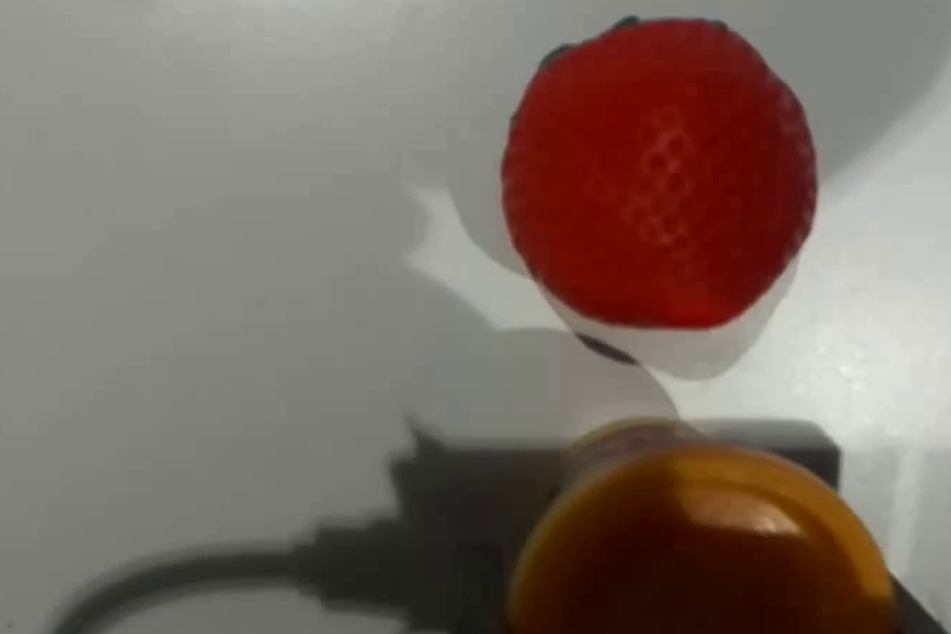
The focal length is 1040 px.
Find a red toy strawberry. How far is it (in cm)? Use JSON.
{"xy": [661, 175], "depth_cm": 13.3}
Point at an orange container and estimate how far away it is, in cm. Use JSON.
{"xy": [697, 614], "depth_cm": 14.5}
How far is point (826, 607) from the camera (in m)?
0.14
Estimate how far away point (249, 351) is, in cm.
18.6
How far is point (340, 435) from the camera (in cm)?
19.0
